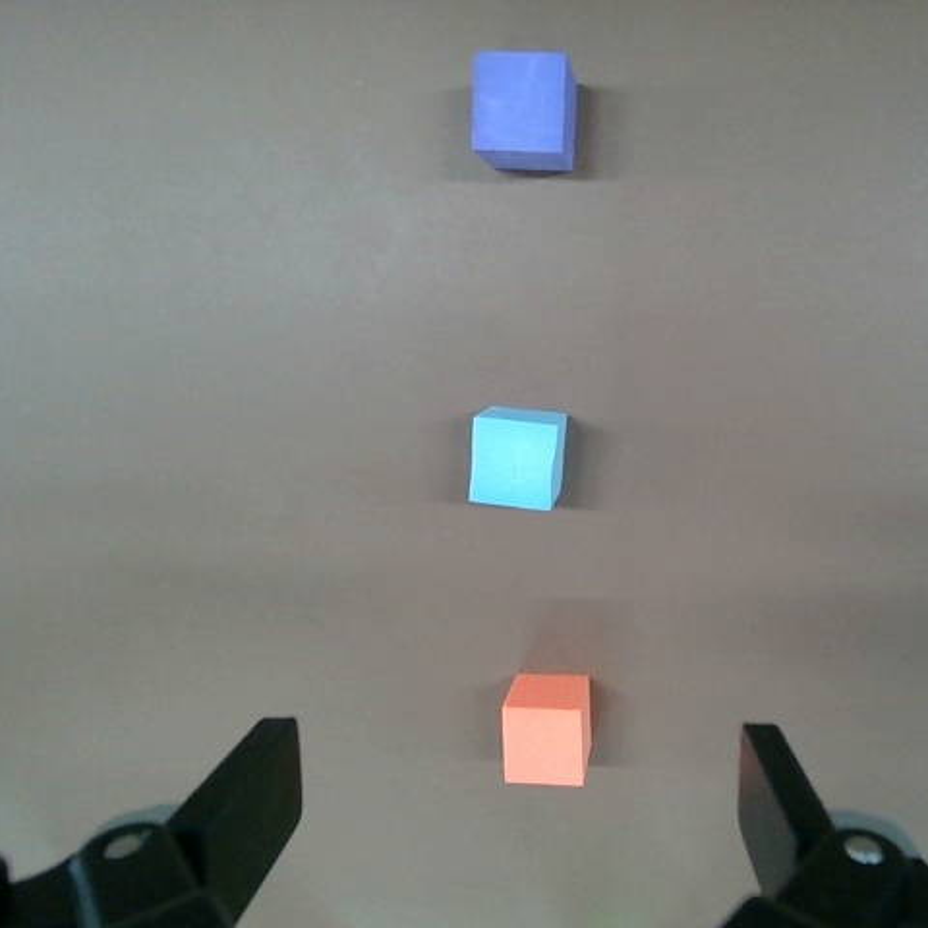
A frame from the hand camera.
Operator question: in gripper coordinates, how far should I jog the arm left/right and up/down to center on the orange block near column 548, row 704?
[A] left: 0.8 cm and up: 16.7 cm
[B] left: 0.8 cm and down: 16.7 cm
[B]
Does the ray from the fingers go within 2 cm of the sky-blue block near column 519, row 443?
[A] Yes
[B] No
[B]
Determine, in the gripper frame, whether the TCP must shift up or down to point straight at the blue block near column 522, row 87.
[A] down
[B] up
[B]
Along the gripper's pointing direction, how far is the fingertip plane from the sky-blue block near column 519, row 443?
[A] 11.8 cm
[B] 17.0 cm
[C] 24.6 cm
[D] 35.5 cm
[D]
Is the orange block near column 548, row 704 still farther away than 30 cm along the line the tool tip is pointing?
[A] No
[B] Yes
[B]
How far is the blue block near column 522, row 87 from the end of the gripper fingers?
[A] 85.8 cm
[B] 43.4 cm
[B]
